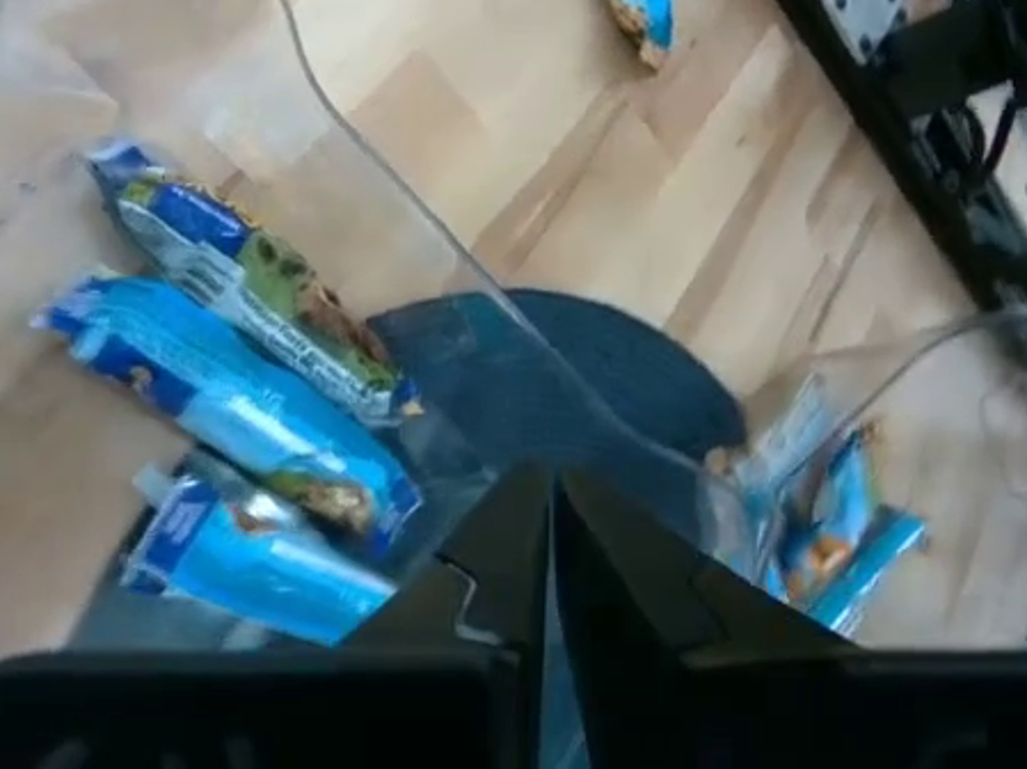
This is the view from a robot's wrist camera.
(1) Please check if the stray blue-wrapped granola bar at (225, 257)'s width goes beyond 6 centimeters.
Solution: no
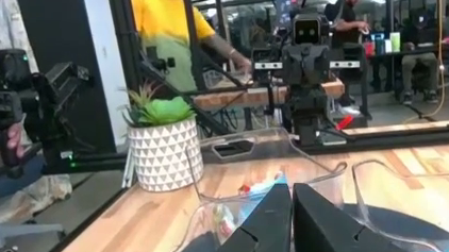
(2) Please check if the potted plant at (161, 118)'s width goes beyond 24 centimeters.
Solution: no
